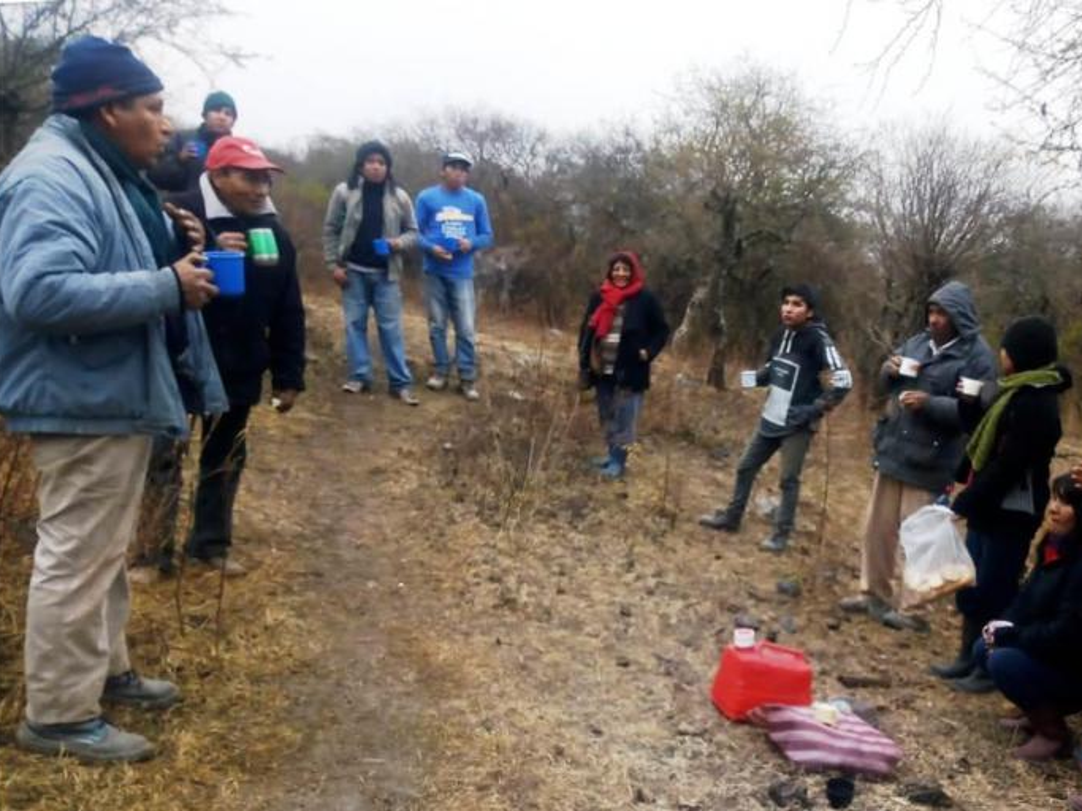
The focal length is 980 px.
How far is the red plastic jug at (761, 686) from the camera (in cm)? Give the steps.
Edge pixels: (712, 681), (812, 680)
Real span ≈ 37.0 cm
Apparent span = √((812 - 712)² + (681 - 680)²) = 100 px
Distance = focal length × real span / apparent span = 980 × 37.0 / 100 = 362.6 cm
